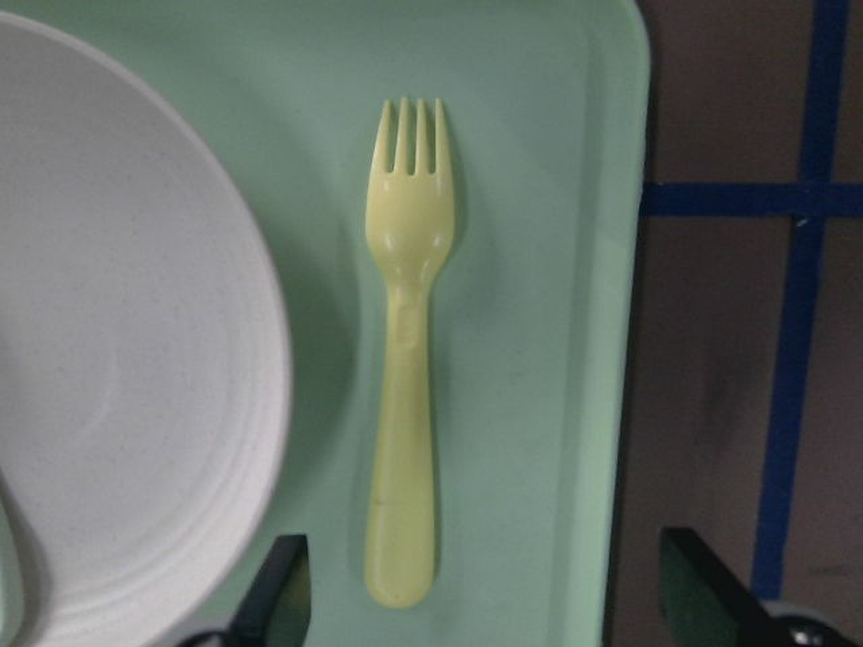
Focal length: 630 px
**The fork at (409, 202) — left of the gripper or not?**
yes

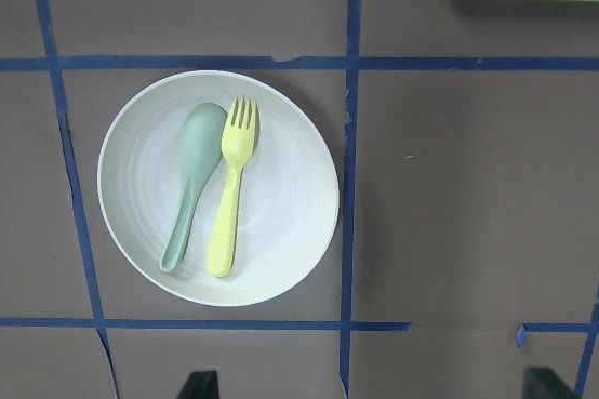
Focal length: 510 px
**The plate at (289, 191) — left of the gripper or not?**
yes

